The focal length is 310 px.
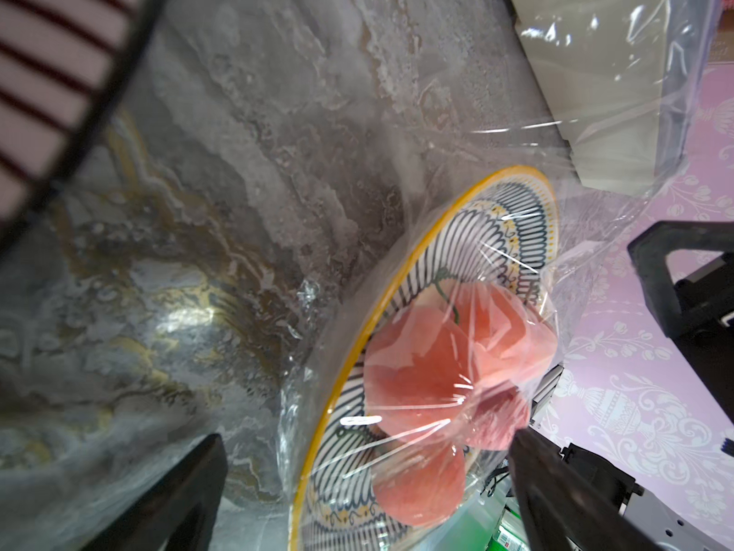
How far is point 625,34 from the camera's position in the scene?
0.13 m

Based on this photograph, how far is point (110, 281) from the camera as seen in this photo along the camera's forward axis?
73mm

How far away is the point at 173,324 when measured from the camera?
0.281ft

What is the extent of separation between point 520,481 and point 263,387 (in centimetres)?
8.8

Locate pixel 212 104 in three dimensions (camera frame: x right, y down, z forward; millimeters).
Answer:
(-37, -39, 74)

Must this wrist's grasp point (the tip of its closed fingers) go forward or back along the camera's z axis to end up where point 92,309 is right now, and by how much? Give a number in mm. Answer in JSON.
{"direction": "back", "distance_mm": 24}

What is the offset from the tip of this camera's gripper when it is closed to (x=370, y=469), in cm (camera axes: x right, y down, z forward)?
(0.1, 2.9, 3.8)

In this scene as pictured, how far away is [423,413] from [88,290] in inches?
4.02

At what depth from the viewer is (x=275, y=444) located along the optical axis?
13.1cm

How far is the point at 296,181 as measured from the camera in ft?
0.32

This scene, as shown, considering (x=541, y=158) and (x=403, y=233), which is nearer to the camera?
(x=403, y=233)

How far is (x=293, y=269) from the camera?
10.7 cm

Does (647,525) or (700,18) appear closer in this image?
(700,18)

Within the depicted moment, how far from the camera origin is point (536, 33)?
0.466ft

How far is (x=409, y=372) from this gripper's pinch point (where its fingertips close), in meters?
0.03

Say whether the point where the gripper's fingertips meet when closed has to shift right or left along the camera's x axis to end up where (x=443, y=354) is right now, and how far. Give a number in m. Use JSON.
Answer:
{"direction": "right", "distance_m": 0.027}

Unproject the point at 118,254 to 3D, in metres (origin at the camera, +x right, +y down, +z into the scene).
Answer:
(-0.058, -0.005, 0.072)

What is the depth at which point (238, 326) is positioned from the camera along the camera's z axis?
0.327ft

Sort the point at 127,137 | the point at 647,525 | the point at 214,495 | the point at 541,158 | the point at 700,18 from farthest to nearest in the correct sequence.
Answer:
the point at 647,525 > the point at 541,158 > the point at 700,18 > the point at 214,495 > the point at 127,137

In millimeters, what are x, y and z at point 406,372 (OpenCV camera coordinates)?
(14, 32, 110)

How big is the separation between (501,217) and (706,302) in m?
0.10

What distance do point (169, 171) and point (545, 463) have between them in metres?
0.11

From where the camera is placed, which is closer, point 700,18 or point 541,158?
point 700,18

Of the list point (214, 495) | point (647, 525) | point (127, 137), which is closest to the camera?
point (127, 137)

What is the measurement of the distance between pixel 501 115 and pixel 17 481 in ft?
0.72

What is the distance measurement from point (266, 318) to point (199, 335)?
2.1cm

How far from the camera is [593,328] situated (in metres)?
0.68
